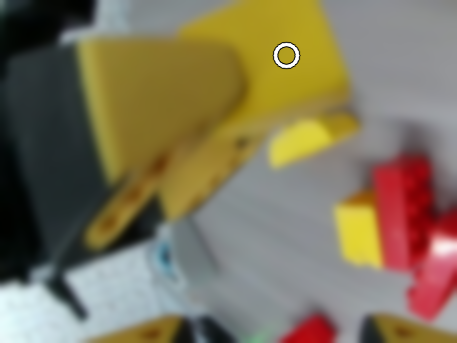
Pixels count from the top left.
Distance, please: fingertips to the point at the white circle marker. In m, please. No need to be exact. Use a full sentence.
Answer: The gap from the gripper tips to the point at the white circle marker is around 0.07 meters.
